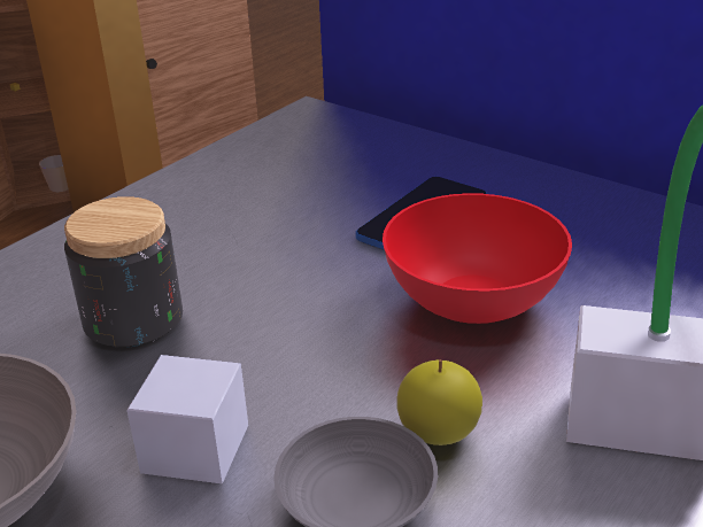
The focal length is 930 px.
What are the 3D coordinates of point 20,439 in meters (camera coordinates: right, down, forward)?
(-0.248, 0.131, 0.706)

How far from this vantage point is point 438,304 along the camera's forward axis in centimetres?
78.2

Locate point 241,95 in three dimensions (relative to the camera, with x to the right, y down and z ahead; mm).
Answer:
(-313, -479, 2676)

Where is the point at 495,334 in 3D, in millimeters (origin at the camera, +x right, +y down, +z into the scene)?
(126, 62, 812)

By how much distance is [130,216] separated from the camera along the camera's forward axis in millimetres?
792

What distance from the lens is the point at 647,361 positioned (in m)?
0.638

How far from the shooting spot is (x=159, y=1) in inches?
94.02

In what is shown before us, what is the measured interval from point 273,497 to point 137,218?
0.887 feet

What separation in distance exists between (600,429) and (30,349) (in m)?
0.482

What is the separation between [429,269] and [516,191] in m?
0.204

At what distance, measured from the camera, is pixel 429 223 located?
89.1 cm

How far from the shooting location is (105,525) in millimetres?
645

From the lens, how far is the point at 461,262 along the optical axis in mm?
894

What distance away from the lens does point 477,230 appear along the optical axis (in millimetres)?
899

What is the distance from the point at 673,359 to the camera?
25.01 inches
